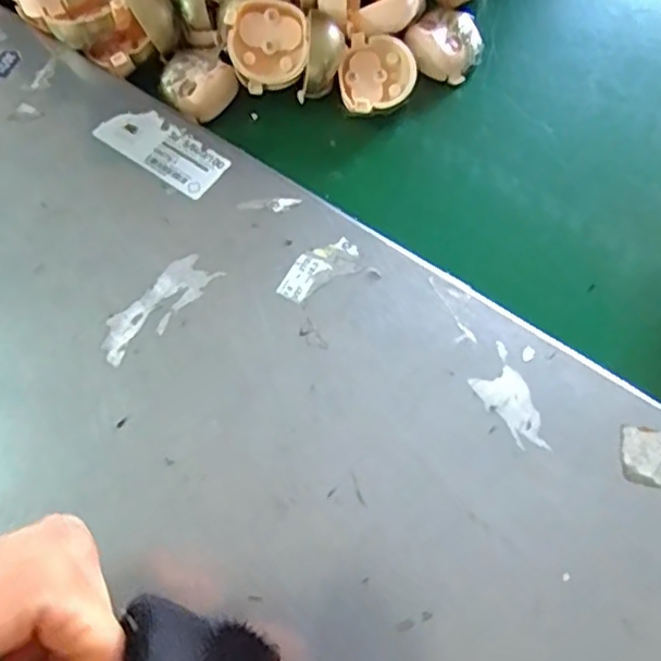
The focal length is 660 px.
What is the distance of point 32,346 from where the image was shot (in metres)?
0.329

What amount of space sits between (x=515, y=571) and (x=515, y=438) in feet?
0.193

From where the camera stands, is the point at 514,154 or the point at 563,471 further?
the point at 514,154

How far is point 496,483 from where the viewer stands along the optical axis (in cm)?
30.1

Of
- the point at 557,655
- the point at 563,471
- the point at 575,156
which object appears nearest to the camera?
the point at 557,655

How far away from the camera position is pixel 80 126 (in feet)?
1.244

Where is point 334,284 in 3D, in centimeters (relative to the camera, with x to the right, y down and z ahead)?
(0.2, -2.4, 34.2)

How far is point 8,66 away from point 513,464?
0.369 meters

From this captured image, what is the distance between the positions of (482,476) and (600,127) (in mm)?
237

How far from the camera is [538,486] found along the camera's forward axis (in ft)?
0.983

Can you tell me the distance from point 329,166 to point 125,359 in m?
0.168

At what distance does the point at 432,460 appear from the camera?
0.304m

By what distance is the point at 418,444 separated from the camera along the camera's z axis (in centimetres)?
30.7

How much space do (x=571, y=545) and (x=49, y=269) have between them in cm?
28.9

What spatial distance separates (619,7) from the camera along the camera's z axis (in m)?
0.441

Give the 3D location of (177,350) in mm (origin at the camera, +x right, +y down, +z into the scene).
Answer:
(-77, 10, 330)

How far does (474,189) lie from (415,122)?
61 mm

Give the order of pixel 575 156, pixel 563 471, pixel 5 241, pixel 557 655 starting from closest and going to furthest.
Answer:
pixel 557 655 → pixel 563 471 → pixel 5 241 → pixel 575 156

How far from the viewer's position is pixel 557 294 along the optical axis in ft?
1.201

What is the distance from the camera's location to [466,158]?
399 millimetres

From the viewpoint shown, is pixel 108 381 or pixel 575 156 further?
pixel 575 156

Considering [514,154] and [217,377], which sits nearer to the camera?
[217,377]

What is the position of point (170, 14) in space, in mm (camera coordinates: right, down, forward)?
(-99, -195, 406)
